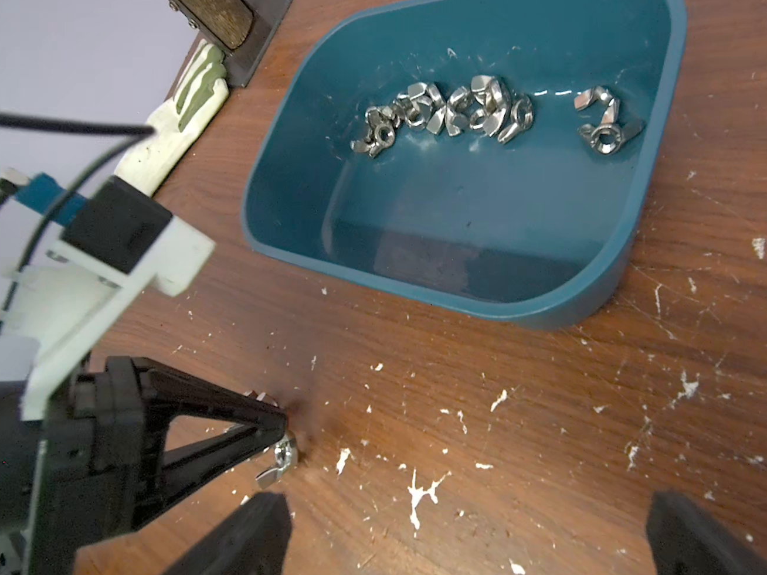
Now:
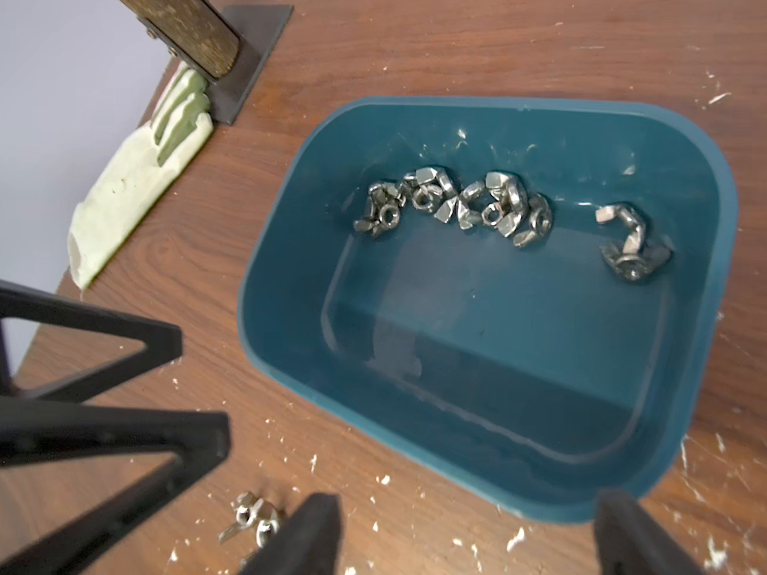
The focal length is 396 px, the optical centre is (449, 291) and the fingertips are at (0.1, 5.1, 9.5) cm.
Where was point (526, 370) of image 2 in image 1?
[510, 248]
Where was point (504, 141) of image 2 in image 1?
[490, 50]
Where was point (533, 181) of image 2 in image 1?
[517, 83]
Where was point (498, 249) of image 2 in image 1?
[485, 148]
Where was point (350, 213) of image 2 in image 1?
[349, 138]
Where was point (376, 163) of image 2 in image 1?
[371, 89]
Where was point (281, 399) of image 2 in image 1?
[284, 310]
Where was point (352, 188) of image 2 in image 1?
[349, 116]
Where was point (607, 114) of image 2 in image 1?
out of view
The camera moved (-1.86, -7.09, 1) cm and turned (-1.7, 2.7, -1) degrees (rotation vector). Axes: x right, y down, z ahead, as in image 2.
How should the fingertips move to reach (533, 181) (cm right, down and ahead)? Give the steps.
In image 1: (517, 83)
Lens distortion: small
Corrected for the turn = (517, 83) rotated by (1.7, -2.7, 1) degrees = (503, 70)
Shift in y = 70 - 181 = -111 px
Pixels from centre = 70 - 291 = -221 px
Depth = (focal length · move down - pixels from centre · move ahead) / shift = (396 · (-7.09) - (-221) · 1) / (-111) = (-2807.64 - (-221)) / (-111) = -2586.64 / (-111) = 23.3 cm
Right of the camera ≈ 4.9 cm
Down from the camera ≈ -6.0 cm
Offset = (right, down, depth) - fingertips = (4.9, -6.0, 23.3) - (0.1, 5.1, 9.5) = (4.8, -11.1, 13.8) cm
If I closed now, would that point be between the fingertips? no
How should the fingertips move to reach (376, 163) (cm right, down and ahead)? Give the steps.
In image 1: (371, 89)
Lens distortion: small
Corrected for the turn = (371, 89) rotated by (1.7, -2.7, 1) degrees = (354, 70)
Shift in y = 70 - 163 = -93 px
Pixels from centre = 70 - 291 = -221 px
Depth = (focal length · move down - pixels from centre · move ahead) / shift = (396 · (-7.09) - (-221) · 1) / (-93) = (-2807.64 - (-221)) / (-93) = -2586.64 / (-93) = 27.8 cm
Right of the camera ≈ -5.2 cm
Down from the camera ≈ -8.4 cm
Offset = (right, down, depth) - fingertips = (-5.2, -8.4, 27.8) - (0.1, 5.1, 9.5) = (-5.3, -13.5, 18.3) cm
If I closed now, would that point be between the fingertips? no
